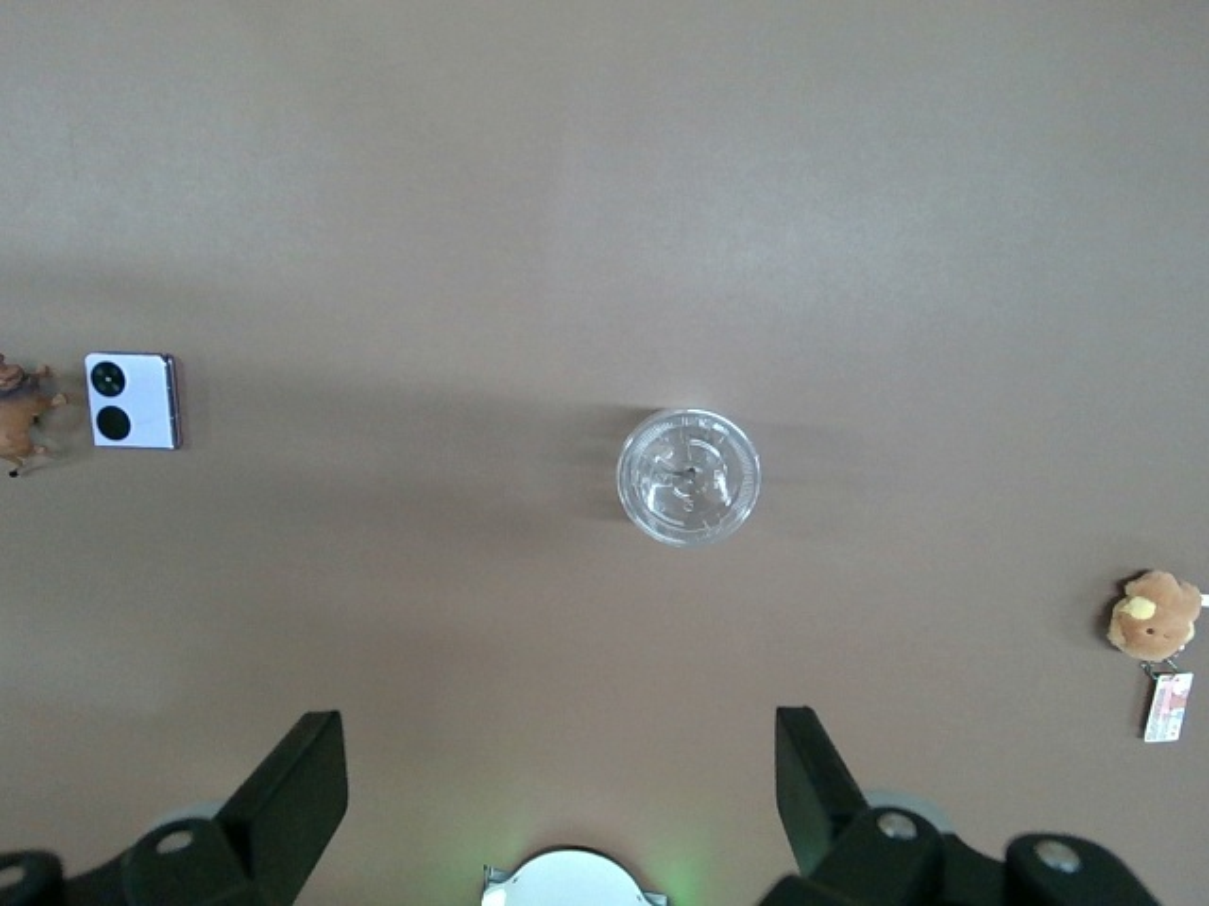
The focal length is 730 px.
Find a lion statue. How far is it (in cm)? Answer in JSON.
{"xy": [21, 421], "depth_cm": 63.6}
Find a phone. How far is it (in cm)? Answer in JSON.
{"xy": [131, 401], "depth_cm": 64.4}
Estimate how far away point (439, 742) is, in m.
0.717
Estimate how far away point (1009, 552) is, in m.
0.649
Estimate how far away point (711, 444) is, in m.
0.505
